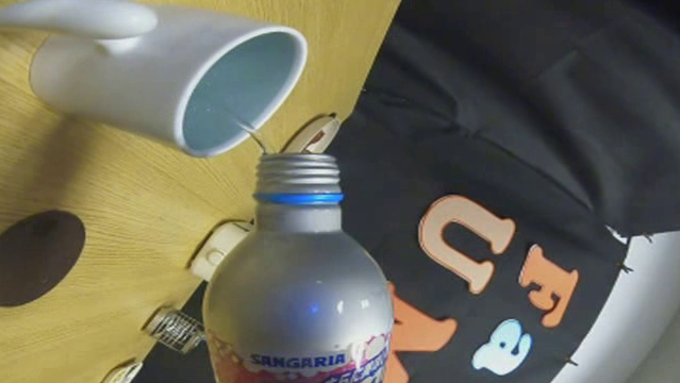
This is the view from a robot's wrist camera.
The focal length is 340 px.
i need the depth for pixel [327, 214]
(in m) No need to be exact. 0.10 meters
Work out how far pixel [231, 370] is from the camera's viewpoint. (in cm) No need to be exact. 9 centimeters
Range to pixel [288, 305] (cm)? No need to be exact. 9 centimeters
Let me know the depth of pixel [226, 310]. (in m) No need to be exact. 0.09 meters
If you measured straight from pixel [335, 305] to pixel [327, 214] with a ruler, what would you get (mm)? 32 millimeters
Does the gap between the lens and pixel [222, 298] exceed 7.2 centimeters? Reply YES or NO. YES
